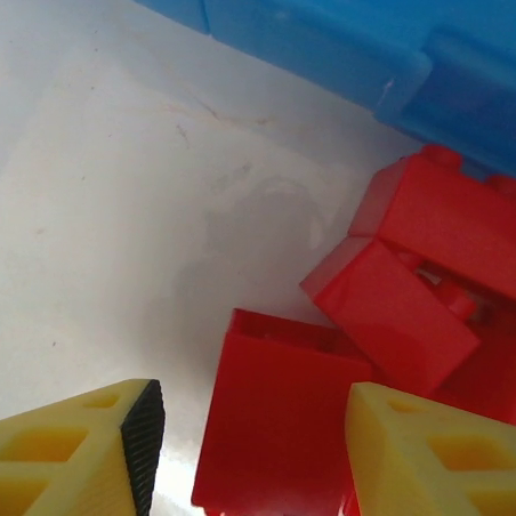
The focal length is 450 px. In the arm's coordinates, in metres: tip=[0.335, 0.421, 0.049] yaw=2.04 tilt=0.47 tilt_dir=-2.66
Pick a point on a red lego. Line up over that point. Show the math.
Red lego: at (279, 425)
Spot straight below the gripper: (254, 401)
Error right in the picture ≈ 0.005 m
Error up in the picture ≈ -0.005 m
Picture right, in the arm's axes = (cos(yaw), sin(yaw)) = (cos(2.04), sin(2.04)) = (-0.452, 0.892)
Picture up, in the arm's axes = (-sin(yaw), cos(yaw)) = (-0.892, -0.452)
Move = error right * picture right + error up * picture up = 0.005 * (-0.452, 0.892) + (-0.005) * (-0.892, -0.452) = (0.002, 0.007) m
Target = tip + move = (0.335, 0.421) + (0.002, 0.007) = (0.337, 0.428) m
Distance to move = sqrt(0.002^2 + 0.007^2) = 0.007 m
Already lined up (within 0.02 m)? 0.007 < 0.02, so yes
